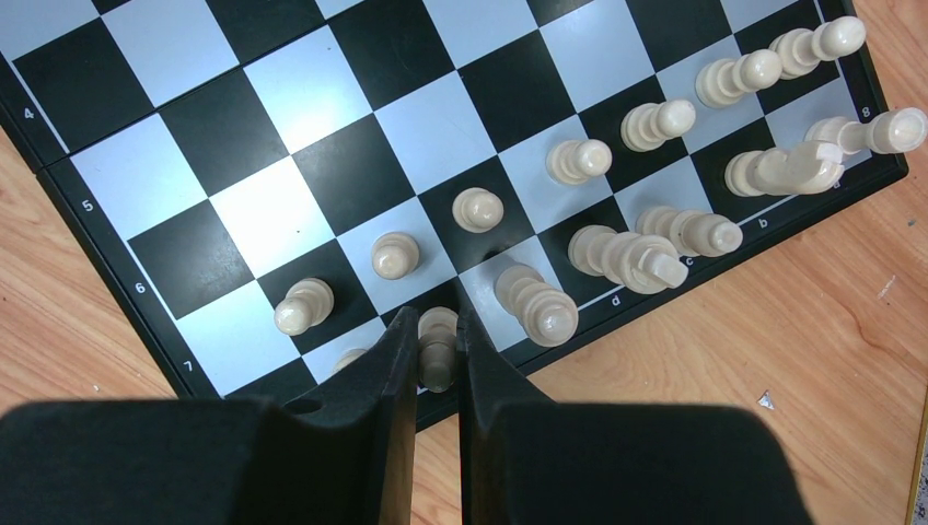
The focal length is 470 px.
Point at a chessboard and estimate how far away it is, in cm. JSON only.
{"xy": [246, 133], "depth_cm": 15.6}
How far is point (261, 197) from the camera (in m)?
0.159
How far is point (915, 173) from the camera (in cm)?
19.5
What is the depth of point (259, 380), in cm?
16.7
